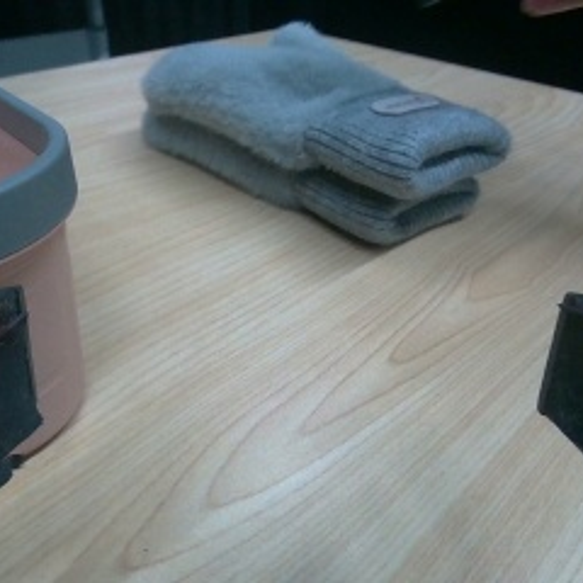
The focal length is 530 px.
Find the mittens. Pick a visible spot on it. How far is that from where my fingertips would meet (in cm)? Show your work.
Where the fingertips would meet: at (283, 326), depth: about 11.4 cm
Mittens: at (324, 129), depth: about 25.0 cm
Ahead = object depth - fingertip depth = 25.0 - 11.4 = 13.6 cm
Right of the fingertips: about 3.1 cm
Down from the fingertips: about -8.4 cm
Distance = sqrt(ahead^2 + right^2 + down^2) = sqrt(13.6^2 + 3.1^2 + (-8.4)^2) = 16.3 cm
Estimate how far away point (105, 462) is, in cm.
16.3
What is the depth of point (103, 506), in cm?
15.1
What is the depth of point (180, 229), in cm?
27.7
